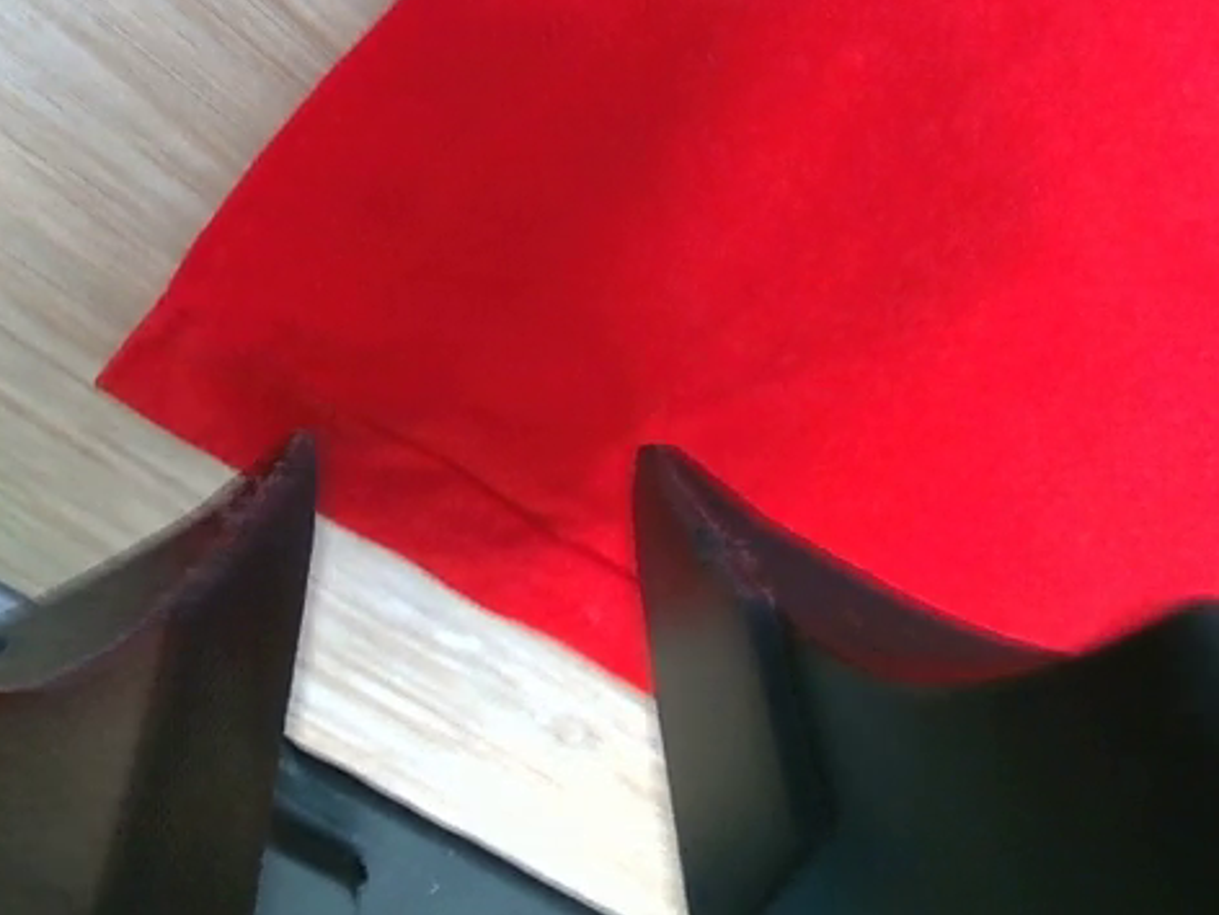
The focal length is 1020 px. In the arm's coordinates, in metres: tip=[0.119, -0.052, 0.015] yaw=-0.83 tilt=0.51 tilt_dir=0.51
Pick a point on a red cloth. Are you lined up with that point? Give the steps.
Red cloth: at (843, 135)
Going straight down, the gripper lands at: (472, 439)
Gap right in the picture: about 0.054 m
Gap up in the picture: about 0.047 m
Picture right, in the arm's axes = (cos(yaw), sin(yaw)) = (cos(-0.83), sin(-0.83)) = (0.675, -0.738)
Picture up, in the arm's axes = (-sin(yaw), cos(yaw)) = (0.738, 0.675)
Move = gap right * picture right + gap up * picture up = 0.054 * (0.675, -0.738) + 0.047 * (0.738, 0.675) = (0.071, -0.008) m
Target = tip + move = (0.119, -0.052) + (0.071, -0.008) = (0.190, -0.060) m
Distance to move = sqrt(0.071^2 + (-0.008)^2) = 0.071 m
Lined up (within 0.02 m)? 0.071 >= 0.02, so no
